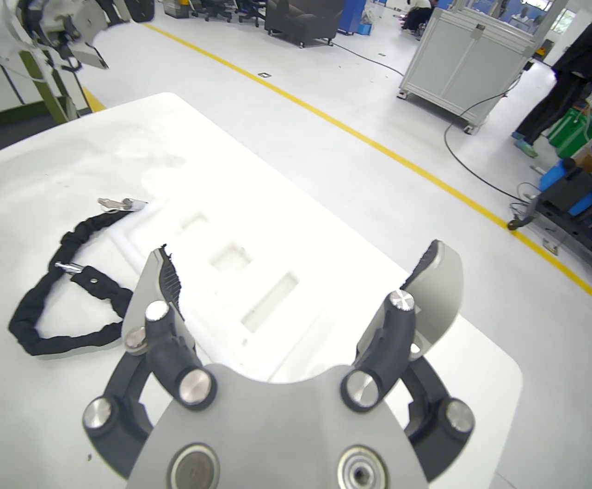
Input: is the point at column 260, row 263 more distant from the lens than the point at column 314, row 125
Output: No.
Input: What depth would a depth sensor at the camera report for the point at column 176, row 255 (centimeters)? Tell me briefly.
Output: The camera is 31.0 cm from the point at column 176, row 255.
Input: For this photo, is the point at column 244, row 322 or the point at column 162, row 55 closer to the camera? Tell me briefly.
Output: The point at column 244, row 322, by the look of it.
